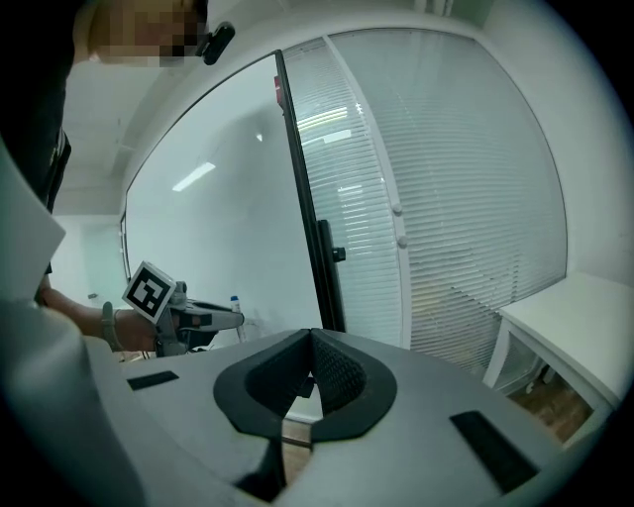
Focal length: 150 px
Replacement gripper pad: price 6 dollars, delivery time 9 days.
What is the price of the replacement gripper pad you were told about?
6 dollars

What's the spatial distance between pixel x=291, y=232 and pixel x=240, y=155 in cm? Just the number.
21

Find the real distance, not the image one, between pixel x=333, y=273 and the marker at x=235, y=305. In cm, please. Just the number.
19

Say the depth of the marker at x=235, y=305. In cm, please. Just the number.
25

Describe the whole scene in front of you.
I'm in a bright room with white walls, facing a large black-framed whiteboard and glass panels with horizontal blinds. A person in dark clothing stands on the left, with a hand at a grey device that carries a square black-and-white tag. A white table stands on the right, and black gripper fingers are in the foreground.

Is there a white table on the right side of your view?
Yes, there is.

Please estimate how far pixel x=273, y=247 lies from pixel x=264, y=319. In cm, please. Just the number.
15

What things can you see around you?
I can see a whiteboard, window blinds, a white table, a bottle, a person and a hand-held device with a black-and-white patterned tag.

